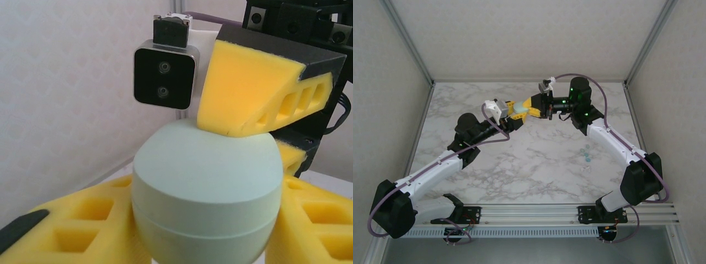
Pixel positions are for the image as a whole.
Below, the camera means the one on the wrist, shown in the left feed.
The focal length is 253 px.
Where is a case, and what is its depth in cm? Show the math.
Pixel: (206, 190)
Endpoints: (131, 191), (281, 191)
Apparent size = 281 - 131 = 150 px
Real size ≈ 3.9 cm
Depth = focal length · real size / apparent size = 253 · 3.9 / 150 = 6.6 cm
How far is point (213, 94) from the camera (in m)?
0.084
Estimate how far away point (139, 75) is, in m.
0.169
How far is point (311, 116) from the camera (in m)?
0.142
